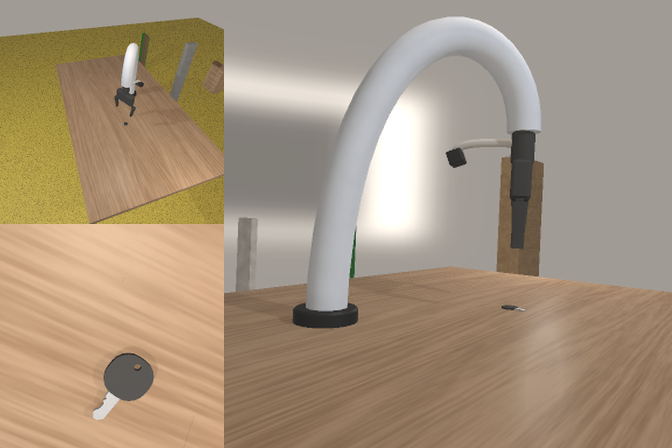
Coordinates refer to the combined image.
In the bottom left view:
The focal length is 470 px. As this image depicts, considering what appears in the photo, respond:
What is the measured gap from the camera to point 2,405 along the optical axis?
0.267 meters

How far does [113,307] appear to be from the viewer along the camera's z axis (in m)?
0.252

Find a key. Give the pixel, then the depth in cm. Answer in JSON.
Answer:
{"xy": [124, 381], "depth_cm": 26.1}

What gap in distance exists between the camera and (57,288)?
0.248m

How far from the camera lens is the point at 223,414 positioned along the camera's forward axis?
10.71 inches
